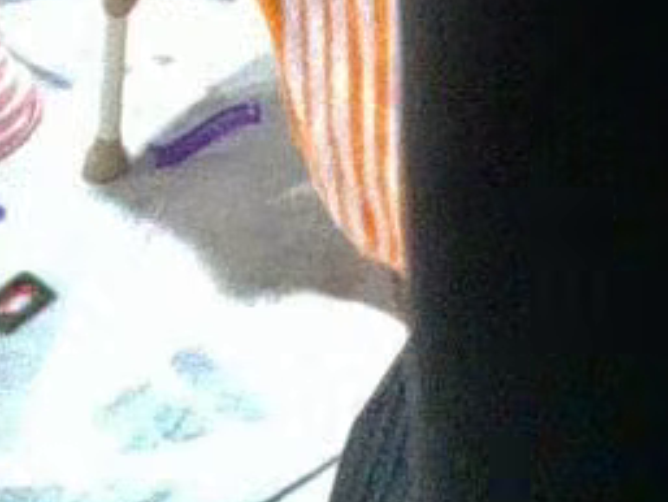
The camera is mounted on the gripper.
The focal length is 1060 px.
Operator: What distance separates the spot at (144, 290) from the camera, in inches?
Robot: about 49.0 inches
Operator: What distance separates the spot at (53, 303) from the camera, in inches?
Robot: about 50.2 inches
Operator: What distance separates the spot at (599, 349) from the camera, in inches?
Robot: about 2.4 inches
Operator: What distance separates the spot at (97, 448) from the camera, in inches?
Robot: about 43.8 inches
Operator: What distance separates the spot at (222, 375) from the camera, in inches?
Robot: about 44.4 inches
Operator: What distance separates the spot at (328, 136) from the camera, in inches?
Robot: about 39.9 inches
